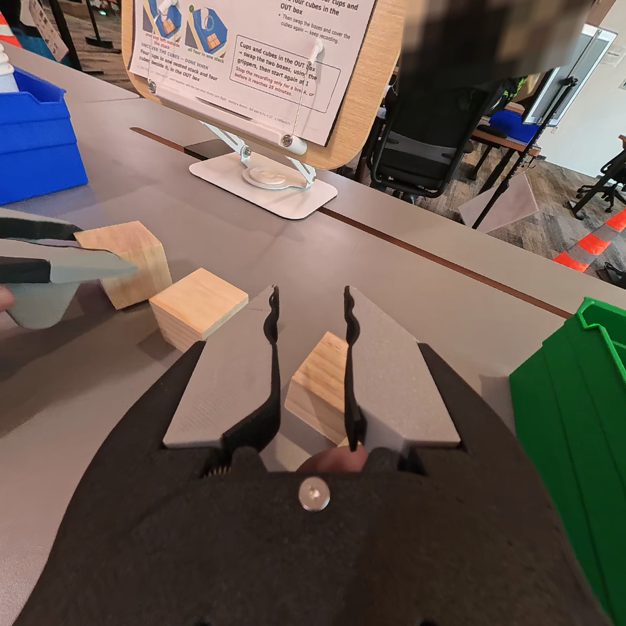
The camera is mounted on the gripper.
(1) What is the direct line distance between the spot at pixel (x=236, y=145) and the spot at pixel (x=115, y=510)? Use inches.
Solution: About 21.0 in, straight-line.
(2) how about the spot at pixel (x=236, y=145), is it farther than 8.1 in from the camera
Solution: yes
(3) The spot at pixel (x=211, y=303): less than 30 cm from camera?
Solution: yes
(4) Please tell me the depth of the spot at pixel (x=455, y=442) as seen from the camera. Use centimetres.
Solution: It's 6.3 cm away.
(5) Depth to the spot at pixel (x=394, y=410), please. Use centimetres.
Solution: Looks like 7.0 cm.
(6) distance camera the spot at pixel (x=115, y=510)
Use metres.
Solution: Roughly 0.051 m from the viewpoint.
